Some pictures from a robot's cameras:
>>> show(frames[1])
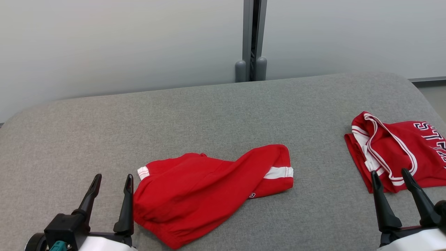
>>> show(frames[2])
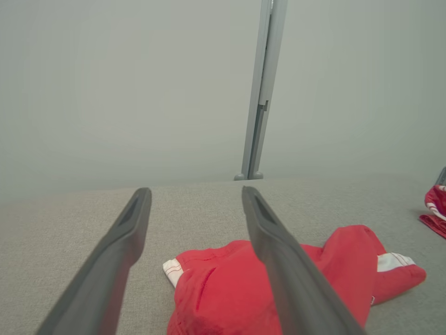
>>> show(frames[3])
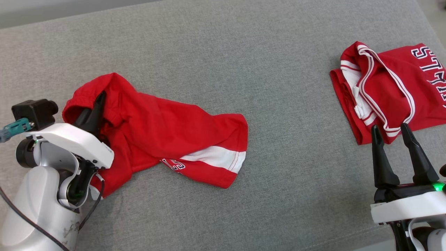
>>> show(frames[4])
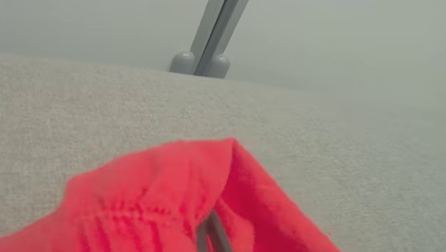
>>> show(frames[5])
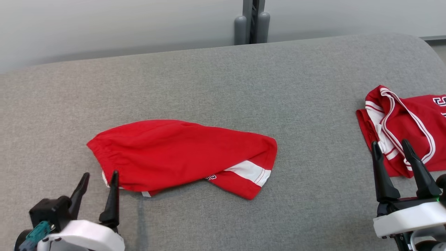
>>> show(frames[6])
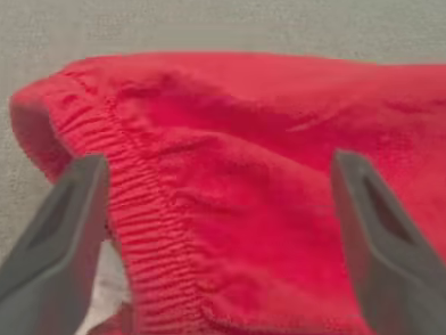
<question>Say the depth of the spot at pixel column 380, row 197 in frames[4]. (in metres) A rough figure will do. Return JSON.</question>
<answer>{"value_m": 0.27}</answer>
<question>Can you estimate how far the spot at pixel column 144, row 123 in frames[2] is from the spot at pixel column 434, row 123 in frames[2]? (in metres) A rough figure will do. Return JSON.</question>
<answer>{"value_m": 1.15}</answer>
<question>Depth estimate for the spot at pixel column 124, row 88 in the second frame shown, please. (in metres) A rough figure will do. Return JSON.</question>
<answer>{"value_m": 0.63}</answer>
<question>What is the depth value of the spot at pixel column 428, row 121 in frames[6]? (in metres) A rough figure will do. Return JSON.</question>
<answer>{"value_m": 0.21}</answer>
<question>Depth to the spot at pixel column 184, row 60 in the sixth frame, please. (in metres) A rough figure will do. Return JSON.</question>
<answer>{"value_m": 0.19}</answer>
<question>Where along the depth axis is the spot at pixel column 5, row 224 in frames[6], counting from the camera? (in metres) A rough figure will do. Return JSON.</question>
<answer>{"value_m": 0.23}</answer>
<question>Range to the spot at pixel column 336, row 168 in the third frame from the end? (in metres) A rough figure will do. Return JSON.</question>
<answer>{"value_m": 0.28}</answer>
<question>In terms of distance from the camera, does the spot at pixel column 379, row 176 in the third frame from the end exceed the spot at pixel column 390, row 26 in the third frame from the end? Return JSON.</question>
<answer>{"value": false}</answer>
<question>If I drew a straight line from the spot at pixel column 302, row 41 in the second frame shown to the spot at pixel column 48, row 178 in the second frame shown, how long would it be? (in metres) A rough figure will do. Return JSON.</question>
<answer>{"value_m": 0.90}</answer>
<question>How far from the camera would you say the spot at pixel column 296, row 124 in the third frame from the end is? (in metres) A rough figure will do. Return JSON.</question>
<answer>{"value_m": 0.31}</answer>
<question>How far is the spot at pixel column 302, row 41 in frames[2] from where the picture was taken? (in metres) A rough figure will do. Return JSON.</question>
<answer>{"value_m": 0.73}</answer>
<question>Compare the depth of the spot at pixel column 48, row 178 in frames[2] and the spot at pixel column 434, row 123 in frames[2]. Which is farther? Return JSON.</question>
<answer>{"value": "spot at pixel column 434, row 123 in frames[2]"}</answer>
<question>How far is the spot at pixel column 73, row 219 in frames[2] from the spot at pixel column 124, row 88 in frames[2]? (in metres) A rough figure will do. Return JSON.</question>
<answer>{"value_m": 0.41}</answer>
